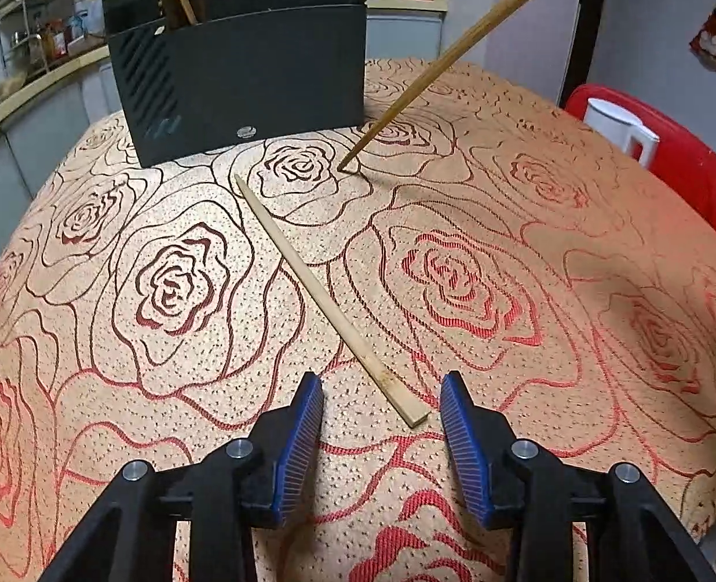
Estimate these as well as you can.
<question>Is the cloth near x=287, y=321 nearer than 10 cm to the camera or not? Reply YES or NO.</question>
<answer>NO.</answer>
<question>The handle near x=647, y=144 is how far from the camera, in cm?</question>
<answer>47.9 cm.</answer>
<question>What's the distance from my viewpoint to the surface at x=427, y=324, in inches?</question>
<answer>6.0 in.</answer>
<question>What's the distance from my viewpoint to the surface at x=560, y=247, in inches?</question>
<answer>7.4 in.</answer>
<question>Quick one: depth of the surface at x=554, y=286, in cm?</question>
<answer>16.6 cm.</answer>
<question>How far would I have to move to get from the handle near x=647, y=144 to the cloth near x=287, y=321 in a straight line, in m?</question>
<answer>0.738 m.</answer>
